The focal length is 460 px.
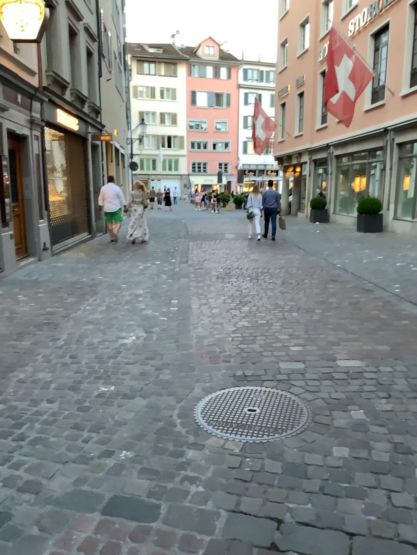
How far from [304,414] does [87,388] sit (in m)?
1.48

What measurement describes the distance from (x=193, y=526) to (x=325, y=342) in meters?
2.53

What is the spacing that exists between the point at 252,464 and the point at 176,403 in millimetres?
829

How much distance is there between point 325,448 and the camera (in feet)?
7.93

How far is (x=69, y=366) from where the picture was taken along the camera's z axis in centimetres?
356

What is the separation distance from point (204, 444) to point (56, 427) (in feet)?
2.87

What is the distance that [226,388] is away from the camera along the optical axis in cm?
322

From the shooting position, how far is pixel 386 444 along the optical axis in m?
2.45

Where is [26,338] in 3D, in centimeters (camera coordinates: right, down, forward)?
(-166, 61, 421)

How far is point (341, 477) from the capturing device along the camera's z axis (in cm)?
217

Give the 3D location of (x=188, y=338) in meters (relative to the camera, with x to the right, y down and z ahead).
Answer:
(-0.18, 0.63, 4.35)

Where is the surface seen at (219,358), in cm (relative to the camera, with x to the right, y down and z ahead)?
(10, 72, 383)

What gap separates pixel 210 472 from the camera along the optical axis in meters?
2.22

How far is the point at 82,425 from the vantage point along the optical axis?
269 cm

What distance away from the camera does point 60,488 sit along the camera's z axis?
6.99ft

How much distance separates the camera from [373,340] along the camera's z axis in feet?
13.6

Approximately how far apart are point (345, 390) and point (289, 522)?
140 cm
